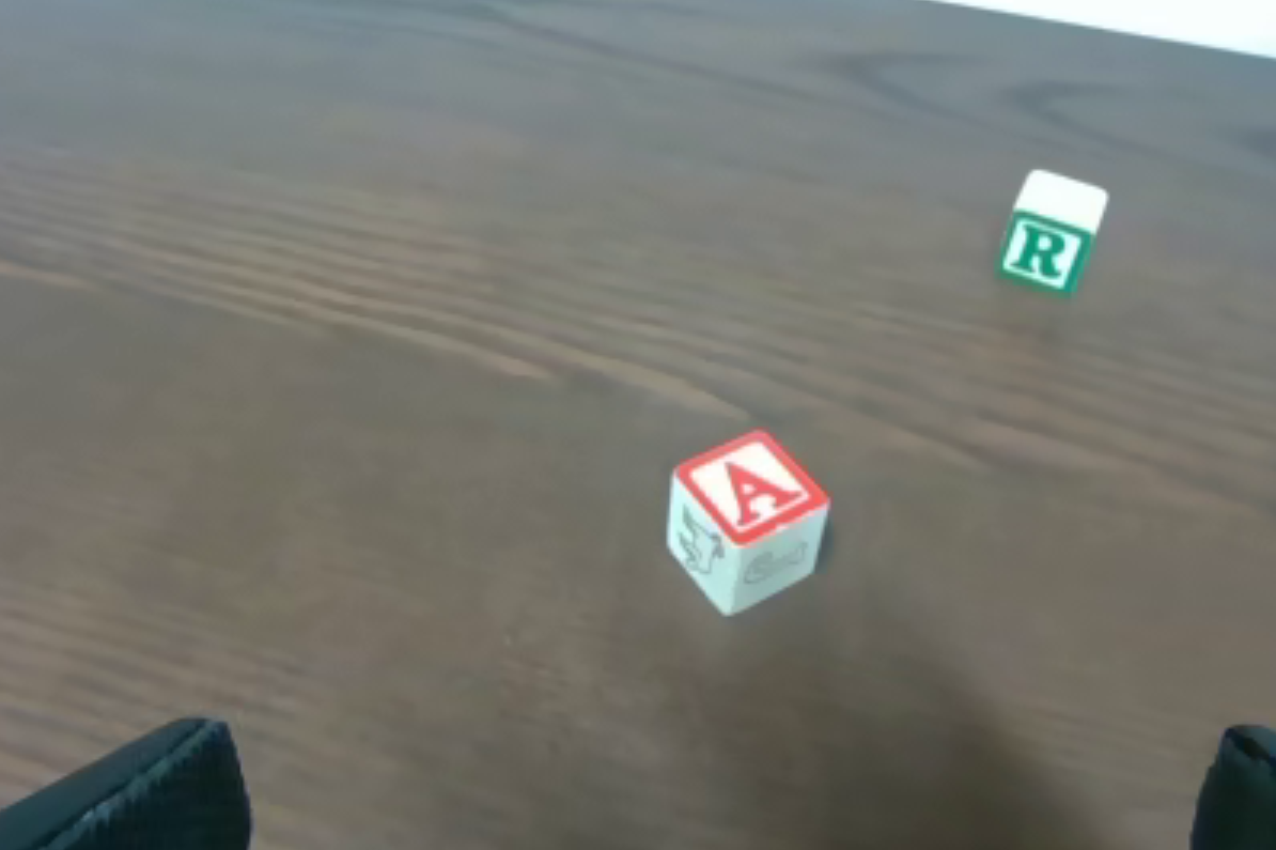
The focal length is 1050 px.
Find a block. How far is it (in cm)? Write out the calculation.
Pixel: (751, 505)
Edges: (695, 456), (795, 582)
Span in the image = √((795 − 695)² + (582 − 456)²) = 161 px
Real span ≈ 4.3 cm
Distance from the camera = focal length × real span ÷ span in the image = 1050 × 4.3 ÷ 161 = 28.0 cm
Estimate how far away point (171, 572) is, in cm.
26.7
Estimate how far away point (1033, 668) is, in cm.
26.9
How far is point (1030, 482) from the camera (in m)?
0.317
